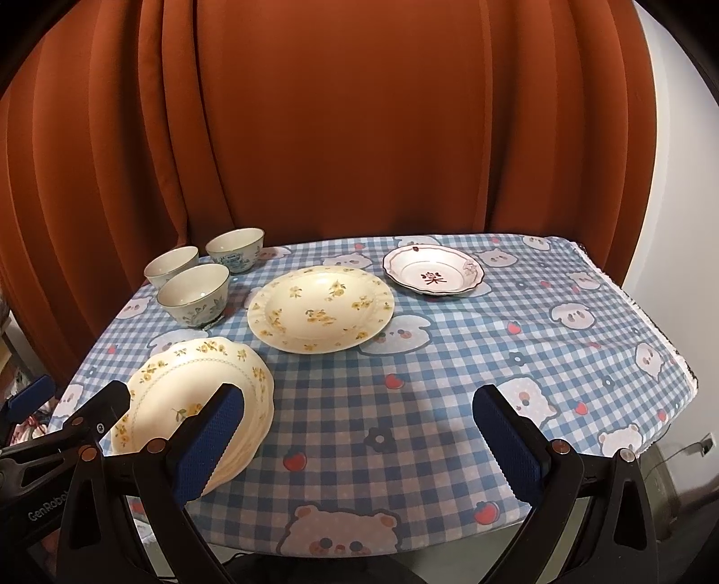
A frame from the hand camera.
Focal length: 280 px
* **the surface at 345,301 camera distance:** 42.5 centimetres
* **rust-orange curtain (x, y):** 337,135
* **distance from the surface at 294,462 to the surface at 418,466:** 11.8 centimetres
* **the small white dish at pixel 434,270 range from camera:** 50.3 centimetres
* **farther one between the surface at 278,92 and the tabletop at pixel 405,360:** the surface at 278,92
